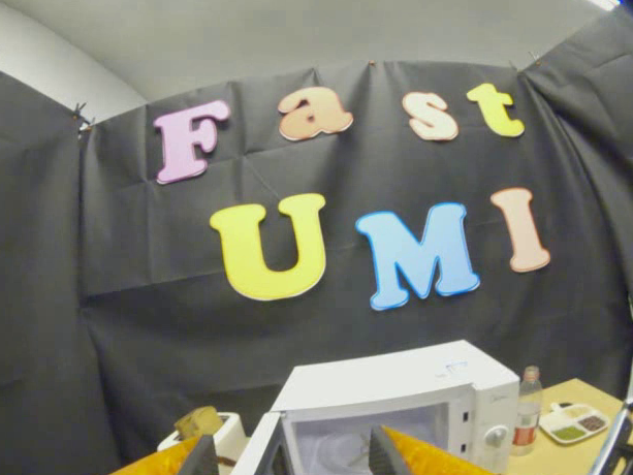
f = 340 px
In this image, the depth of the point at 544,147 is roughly 1048 millimeters.
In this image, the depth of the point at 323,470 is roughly 531 millimeters.
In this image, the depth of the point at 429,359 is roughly 615 millimeters.
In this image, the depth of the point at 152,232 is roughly 968 millimeters.
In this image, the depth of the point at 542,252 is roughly 949 millimeters.
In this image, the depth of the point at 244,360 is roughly 870 millimeters.
